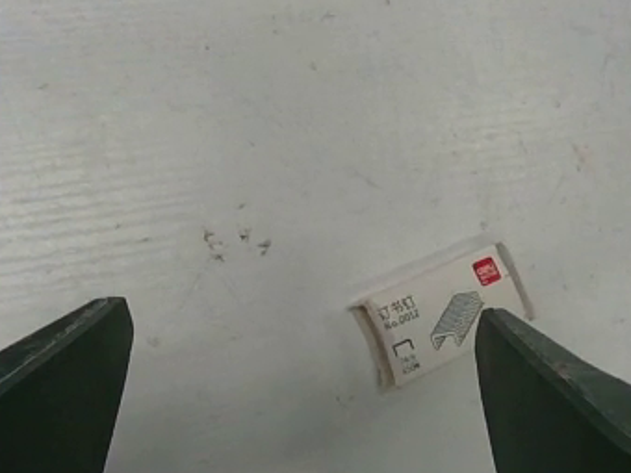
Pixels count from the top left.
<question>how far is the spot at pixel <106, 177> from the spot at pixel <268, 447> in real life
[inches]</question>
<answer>3.9</answer>
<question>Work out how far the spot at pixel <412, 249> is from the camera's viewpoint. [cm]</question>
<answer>25.6</answer>
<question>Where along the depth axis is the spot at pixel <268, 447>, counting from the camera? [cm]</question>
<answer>23.2</answer>
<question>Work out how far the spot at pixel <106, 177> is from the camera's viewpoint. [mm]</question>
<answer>229</answer>
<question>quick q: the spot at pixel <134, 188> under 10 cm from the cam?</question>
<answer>Nope</answer>
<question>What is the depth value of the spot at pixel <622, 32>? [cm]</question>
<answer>29.6</answer>
